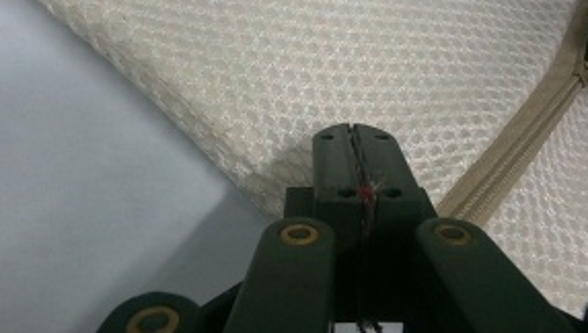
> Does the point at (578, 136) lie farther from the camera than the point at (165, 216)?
Yes.
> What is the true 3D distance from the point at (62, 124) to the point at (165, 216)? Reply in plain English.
The distance from the point at (62, 124) to the point at (165, 216) is 2.9 cm.
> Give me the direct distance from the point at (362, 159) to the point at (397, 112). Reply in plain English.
A string stretched from the point at (362, 159) to the point at (397, 112) would measure 3.8 cm.
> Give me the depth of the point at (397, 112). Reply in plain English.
The camera sees the point at (397, 112) at a depth of 11.3 cm.
